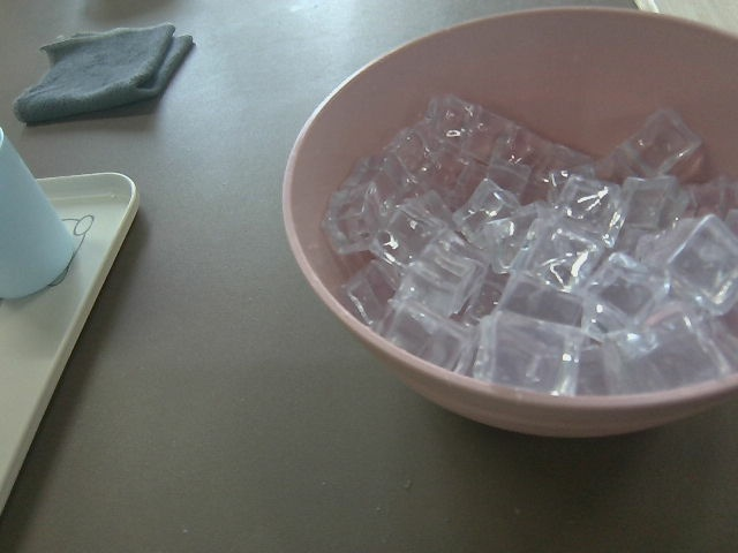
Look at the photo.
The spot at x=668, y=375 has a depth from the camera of 14 cm.
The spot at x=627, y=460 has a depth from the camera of 22 cm.
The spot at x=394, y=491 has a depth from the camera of 22 cm.
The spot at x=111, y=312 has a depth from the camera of 31 cm.
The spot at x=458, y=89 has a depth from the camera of 27 cm.
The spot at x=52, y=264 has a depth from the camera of 33 cm.
